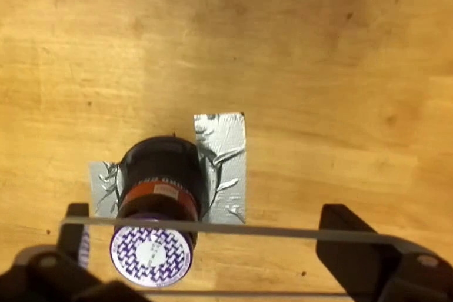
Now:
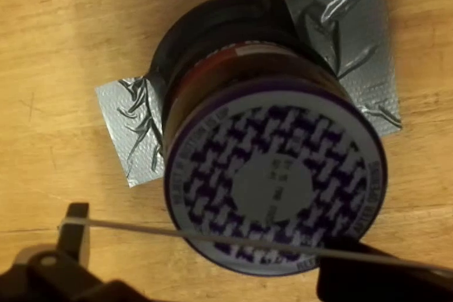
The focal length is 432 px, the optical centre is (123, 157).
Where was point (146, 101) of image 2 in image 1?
[115, 176]
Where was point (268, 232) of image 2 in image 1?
[147, 269]
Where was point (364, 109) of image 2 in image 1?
[228, 209]
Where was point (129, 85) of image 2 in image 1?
[108, 165]
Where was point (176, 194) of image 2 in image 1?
[114, 248]
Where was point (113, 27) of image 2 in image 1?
[106, 134]
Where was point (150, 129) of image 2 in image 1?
[114, 191]
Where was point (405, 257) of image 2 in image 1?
[237, 289]
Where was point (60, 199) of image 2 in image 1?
[54, 215]
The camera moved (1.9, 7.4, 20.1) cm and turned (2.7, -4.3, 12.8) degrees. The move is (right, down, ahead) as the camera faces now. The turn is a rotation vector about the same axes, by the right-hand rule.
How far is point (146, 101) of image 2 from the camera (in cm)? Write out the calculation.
In image 1: (115, 176)
Lens distortion: small
With the camera's turn undone = (115, 176) rotated by (-2.7, 4.3, -12.8) degrees = (154, 194)
Parallax in y = 194 - 101 = 93 px
Pixels from centre = 194 - 157 = 37 px
Depth = (focal length × move down - pixels from centre × move ahead) / parallax = (432 × 7.4 - 37 × 20.1) / 93 = (3196.8 - 743.7) / 93 = 2453.1 / 93 = 26.4 cm
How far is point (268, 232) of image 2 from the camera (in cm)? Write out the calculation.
In image 1: (147, 269)
Lens distortion: small
With the camera's turn undone = (147, 269) rotated by (-2.7, 4.3, -12.8) degrees = (207, 280)
Parallax in x = 207 - 268 = -61 px
Pixels from centre = 207 - 123 = 84 px
Depth = (focal length × move right - pixels from centre × move ahead) / parallax = (432 × 1.9 - 84 × 20.1) / (-61) = (820.8 - 1688.4) / (-61) = -867.6 / (-61) = 14.2 cm
